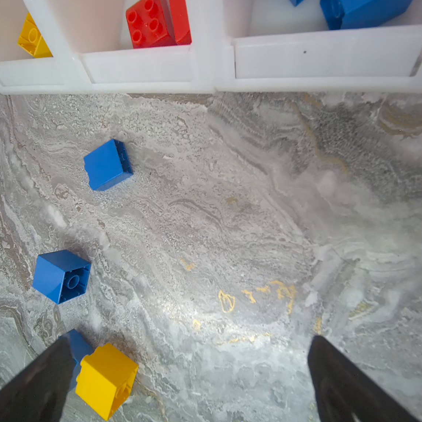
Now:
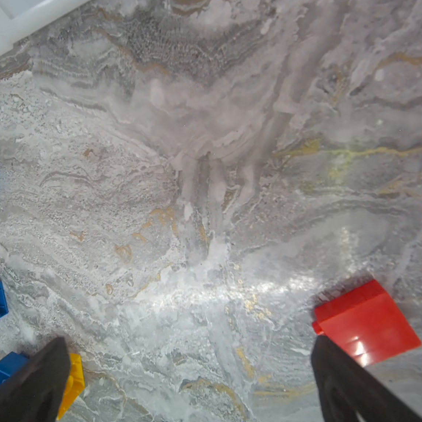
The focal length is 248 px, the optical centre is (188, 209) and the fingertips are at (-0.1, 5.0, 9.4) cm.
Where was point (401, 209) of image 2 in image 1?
out of view
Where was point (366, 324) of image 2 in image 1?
out of view
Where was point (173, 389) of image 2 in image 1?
out of view
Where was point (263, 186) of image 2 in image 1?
[404, 316]
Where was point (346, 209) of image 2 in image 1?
out of view
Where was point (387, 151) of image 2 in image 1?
out of view
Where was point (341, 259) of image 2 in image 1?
out of view
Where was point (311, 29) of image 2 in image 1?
out of view
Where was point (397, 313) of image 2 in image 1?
out of view
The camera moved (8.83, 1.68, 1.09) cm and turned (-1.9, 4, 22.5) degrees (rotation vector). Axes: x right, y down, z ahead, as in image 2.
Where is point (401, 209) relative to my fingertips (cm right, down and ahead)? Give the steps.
Match in image 1: out of view, so can't triangulate
Estimated depth ≈ 13.3 cm
Right of the camera = (x - centre x) × depth / focal length = (401 - 188) × 13.3 / 248 = 11.4 cm
Down from the camera = (y - centre y) × depth / focal length = (209 - 209) × 13.3 / 248 = 0.0 cm
From the fingertips = (right, down, depth) - fingertips = (11.4, 0.0, 13.3) - (-0.1, 5.0, 9.4) = (11.5, -5.0, 3.9) cm
Between the fingers? no
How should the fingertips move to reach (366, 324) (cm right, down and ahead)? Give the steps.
Match in image 1: out of view, so can't triangulate
Estimated depth ≈ 13.3 cm
Right of the camera ≈ 9.6 cm
Down from the camera ≈ 5.8 cm
From the fingertips = (right, down, depth) - fingertips = (9.6, 5.8, 13.3) - (-0.1, 5.0, 9.4) = (9.7, 0.8, 3.9) cm
Between the fingers? no
